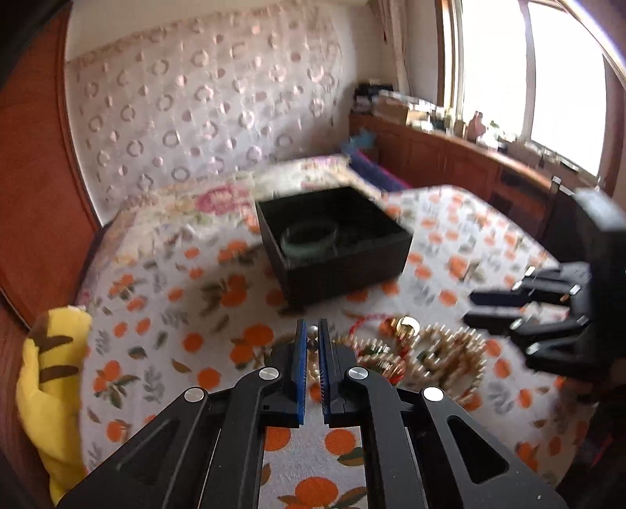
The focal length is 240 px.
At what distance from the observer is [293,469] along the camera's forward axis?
118 mm

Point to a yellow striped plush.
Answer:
[51, 372]

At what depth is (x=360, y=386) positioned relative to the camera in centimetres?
7.3

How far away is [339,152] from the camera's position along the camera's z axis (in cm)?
206.2

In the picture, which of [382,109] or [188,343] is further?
[382,109]

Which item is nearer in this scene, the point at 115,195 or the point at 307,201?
the point at 307,201

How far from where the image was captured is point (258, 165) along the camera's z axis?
195.5 cm

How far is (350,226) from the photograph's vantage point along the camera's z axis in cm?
30.8

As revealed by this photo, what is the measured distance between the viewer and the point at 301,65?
1485 mm

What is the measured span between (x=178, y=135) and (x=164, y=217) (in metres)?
1.075

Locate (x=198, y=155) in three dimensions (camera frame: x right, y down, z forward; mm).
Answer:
(-932, -909, 1668)

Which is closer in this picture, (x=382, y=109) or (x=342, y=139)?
(x=382, y=109)

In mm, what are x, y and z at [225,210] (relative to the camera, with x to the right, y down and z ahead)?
(-365, -237, 946)

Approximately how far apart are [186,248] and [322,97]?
2.066 metres

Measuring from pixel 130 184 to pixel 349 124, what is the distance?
81.16 inches

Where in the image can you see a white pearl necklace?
(311, 332)

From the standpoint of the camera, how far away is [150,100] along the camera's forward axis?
119.3 centimetres

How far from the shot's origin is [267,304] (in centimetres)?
22.9

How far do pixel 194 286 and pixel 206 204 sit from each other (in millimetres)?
885
